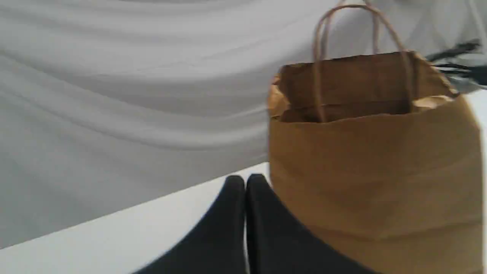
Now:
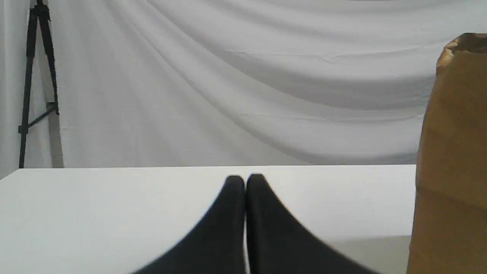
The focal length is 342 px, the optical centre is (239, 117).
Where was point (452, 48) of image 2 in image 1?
[277, 83]
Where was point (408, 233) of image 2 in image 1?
hidden
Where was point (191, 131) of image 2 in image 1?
[72, 168]
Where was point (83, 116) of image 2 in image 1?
out of view
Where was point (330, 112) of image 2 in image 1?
[210, 110]
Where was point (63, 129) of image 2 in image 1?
out of view
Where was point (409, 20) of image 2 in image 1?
[256, 13]
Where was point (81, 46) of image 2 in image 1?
out of view
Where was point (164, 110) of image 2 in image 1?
[33, 154]
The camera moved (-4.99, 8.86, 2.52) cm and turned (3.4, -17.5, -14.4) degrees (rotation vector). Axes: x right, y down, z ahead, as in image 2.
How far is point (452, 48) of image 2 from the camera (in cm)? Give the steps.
Same point in image 1: (277, 83)
Lens distortion: small
With the camera's turn undone = (277, 83) rotated by (-3.4, 17.5, 14.4) degrees = (394, 127)
Disparity in y = 127 − 48 = 79 px
Pixels from centre = 127 − 117 = 10 px
Depth = (focal length × move down − pixels from centre × move ahead) / disparity = (342 × 8.86 − 10 × 2.52) / 79 = (3030.12 − 25.2) / 79 = 3004.92 / 79 = 38.0 cm
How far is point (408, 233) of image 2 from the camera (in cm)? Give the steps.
Same point in image 1: hidden, so can't triangulate
Depth ≈ 49.5 cm
